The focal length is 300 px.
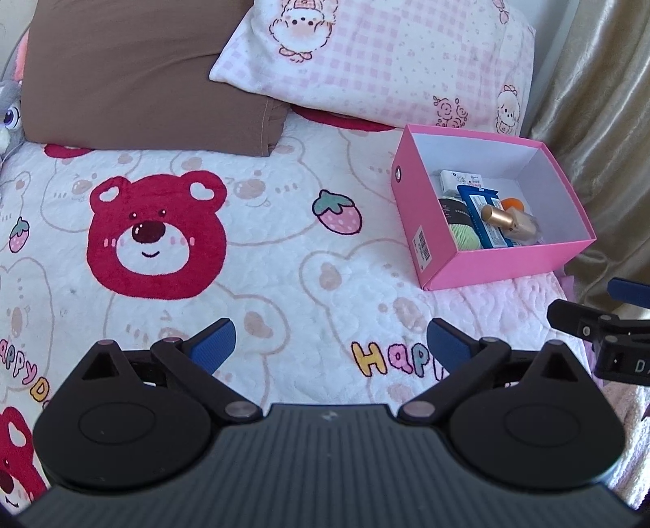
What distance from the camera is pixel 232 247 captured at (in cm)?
38.4

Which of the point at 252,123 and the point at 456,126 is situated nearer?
the point at 252,123

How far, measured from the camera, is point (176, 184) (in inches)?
16.58

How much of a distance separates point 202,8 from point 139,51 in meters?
0.131

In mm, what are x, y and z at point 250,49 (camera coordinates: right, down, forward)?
(-122, -319, 392)

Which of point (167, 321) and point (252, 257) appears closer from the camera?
point (167, 321)

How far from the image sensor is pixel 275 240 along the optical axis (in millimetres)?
396

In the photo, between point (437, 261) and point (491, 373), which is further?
point (437, 261)

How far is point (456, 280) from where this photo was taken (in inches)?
14.30

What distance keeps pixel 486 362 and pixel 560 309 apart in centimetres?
11.8

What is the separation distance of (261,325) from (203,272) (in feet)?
0.339

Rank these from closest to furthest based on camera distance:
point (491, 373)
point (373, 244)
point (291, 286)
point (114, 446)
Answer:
point (114, 446), point (491, 373), point (291, 286), point (373, 244)

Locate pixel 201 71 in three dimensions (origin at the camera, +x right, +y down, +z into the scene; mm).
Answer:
(-203, -288, 395)

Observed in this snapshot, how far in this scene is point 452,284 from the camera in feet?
1.226

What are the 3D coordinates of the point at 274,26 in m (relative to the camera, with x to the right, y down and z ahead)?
(-0.080, -0.339, 0.361)

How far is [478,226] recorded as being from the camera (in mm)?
382

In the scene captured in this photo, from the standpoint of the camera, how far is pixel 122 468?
0.035 metres

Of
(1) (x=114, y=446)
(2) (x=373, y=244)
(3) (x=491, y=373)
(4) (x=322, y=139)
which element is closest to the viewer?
(1) (x=114, y=446)

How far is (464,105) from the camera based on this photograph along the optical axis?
50.2cm

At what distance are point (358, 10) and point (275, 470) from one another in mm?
552

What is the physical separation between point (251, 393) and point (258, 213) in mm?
240

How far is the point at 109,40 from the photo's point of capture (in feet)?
1.082

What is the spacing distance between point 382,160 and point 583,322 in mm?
420
